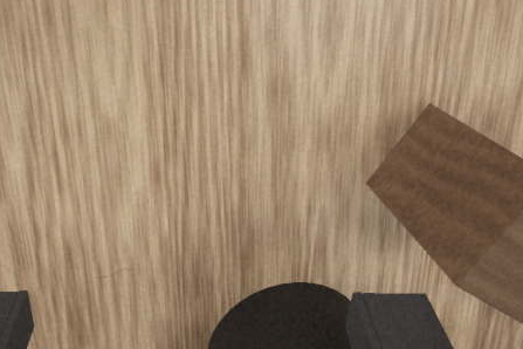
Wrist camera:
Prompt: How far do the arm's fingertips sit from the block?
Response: Around 2.4 inches.

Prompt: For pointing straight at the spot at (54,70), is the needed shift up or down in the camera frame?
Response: Up.

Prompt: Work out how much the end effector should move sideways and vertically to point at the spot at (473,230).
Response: Right 2.3 inches, up 0.5 inches.

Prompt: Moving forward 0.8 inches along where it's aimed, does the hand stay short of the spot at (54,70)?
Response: Yes.

